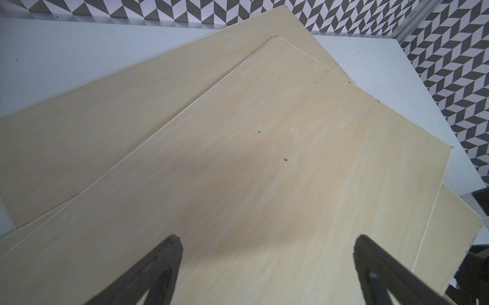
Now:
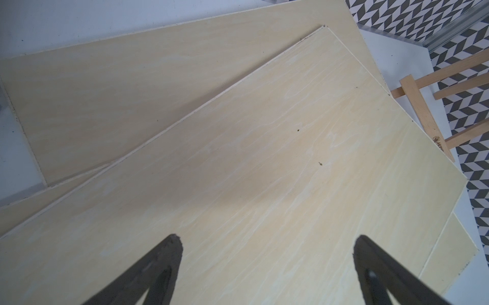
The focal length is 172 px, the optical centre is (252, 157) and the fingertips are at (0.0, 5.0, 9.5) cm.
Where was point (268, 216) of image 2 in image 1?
[234, 221]
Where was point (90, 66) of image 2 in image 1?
[57, 115]
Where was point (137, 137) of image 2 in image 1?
[101, 167]
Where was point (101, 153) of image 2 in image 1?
[67, 188]
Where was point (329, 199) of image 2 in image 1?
[299, 194]
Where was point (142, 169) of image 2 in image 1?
[105, 195]
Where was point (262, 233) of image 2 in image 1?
[229, 239]
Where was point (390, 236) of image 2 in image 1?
[373, 221]
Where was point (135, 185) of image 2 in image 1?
[98, 211]
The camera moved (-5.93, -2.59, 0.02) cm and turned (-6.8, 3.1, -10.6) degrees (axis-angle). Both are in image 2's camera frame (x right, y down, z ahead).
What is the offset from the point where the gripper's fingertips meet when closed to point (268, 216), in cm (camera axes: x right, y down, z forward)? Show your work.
Same point in image 1: (234, 221)
Lens distortion: small
Without the rotation = (234, 221) rotated by (6.8, -3.1, 10.6) degrees = (216, 194)
Parallax in x = 216 − 268 = -52 px
Pixels from centre = 216 − 252 = -36 px
Depth = (focal length × move right − pixels from centre × move ahead) / parallax = (172 × (-5.93) − (-36) × 0.02) / (-52) = (-1019.96 − (-0.72)) / (-52) = -1019.24 / (-52) = 19.6 cm
Right of the camera ≈ 1.8 cm
Down from the camera ≈ 6.4 cm
Offset = (right, down, depth) − fingertips = (1.8, 6.4, 19.6) − (0.0, 5.0, 9.5) = (1.8, 1.4, 10.1) cm
Between the fingers? no
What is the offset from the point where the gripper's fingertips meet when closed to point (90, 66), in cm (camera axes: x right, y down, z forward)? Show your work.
Same point in image 1: (57, 115)
Lens distortion: small
Without the rotation = (57, 115) rotated by (6.8, -3.1, 10.6) degrees = (38, 48)
Parallax in x = 38 − 90 = -52 px
Pixels from centre = 38 − 252 = -214 px
Depth = (focal length × move right − pixels from centre × move ahead) / parallax = (172 × (-5.93) − (-214) × 0.02) / (-52) = (-1019.96 − (-4.28)) / (-52) = -1015.68 / (-52) = 19.5 cm
Right of the camera ≈ -18.5 cm
Down from the camera ≈ -9.8 cm
Offset = (right, down, depth) − fingertips = (-18.5, -9.8, 19.5) − (0.0, 5.0, 9.5) = (-18.5, -14.8, 10.0) cm
Between the fingers? no
